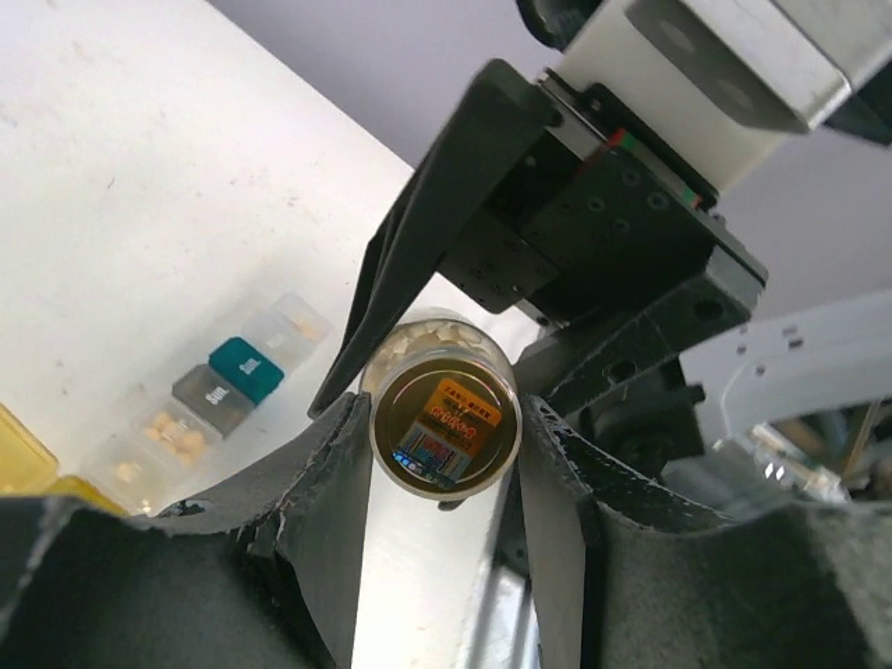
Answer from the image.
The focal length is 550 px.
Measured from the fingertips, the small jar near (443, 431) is 1.0 centimeters away.
